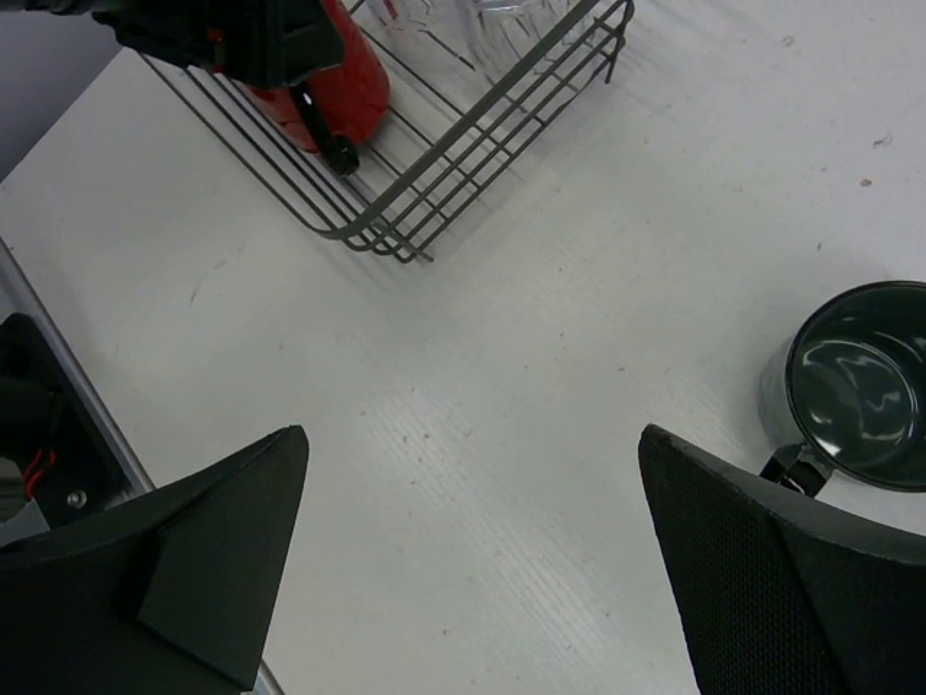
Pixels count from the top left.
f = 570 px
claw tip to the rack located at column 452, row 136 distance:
191 millimetres
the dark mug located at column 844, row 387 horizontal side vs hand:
Right
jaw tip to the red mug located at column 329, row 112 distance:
294 millimetres
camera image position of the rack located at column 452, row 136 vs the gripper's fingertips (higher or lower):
Higher
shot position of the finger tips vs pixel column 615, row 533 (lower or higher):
Higher
